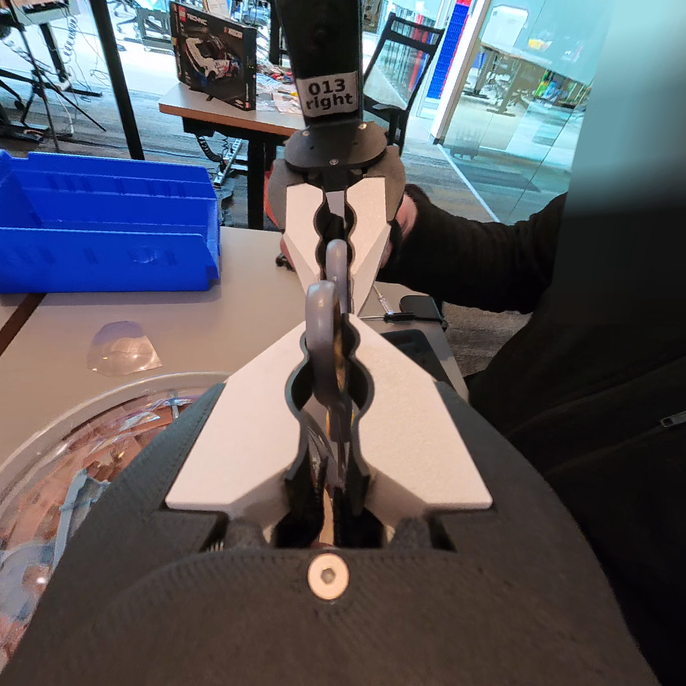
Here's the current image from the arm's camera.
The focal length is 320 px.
[request] What is the depth value of the spot at pixel [370, 213]?
(a) 8.0in (b) 4.6in (c) 2.6in
[reply] (a)
[request] What is the depth value of the spot at pixel [544, 45]?
(a) 56.3in (b) 179.4in (c) 320.2in (d) 100.5in
[reply] (d)
[request] What is the depth value of the spot at pixel [546, 38]?
(a) 100.0in (b) 212.3in
[reply] (a)
[request] What is the depth value of the spot at pixel [279, 469]?
(a) 1.8in (b) 2.7in (c) 1.2in
[reply] (b)
[request] What is the depth value of the spot at pixel [672, 657]?
(a) 21.3in (b) 33.3in (c) 13.7in (d) 8.7in
[reply] (d)
[request] What is the depth value of the spot at pixel [131, 449]?
(a) 8.2in (b) 11.5in (c) 5.8in
[reply] (c)
[request] what is distance of the spot at pixel [219, 41] to the camera
(a) 51.9in (b) 111.4in
[reply] (a)
